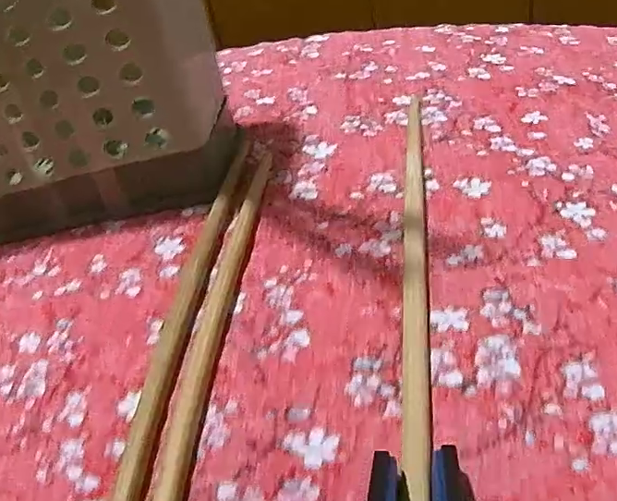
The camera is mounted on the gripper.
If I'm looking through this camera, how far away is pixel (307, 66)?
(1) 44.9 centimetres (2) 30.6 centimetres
2
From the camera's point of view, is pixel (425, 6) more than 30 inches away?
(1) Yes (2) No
1
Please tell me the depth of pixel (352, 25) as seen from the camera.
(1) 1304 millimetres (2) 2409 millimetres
1
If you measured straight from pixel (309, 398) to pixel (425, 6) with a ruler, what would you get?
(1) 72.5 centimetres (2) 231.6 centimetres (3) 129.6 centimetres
3
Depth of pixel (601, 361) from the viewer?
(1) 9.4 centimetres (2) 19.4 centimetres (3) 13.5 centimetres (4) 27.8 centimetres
3
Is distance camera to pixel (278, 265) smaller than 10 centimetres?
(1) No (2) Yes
1
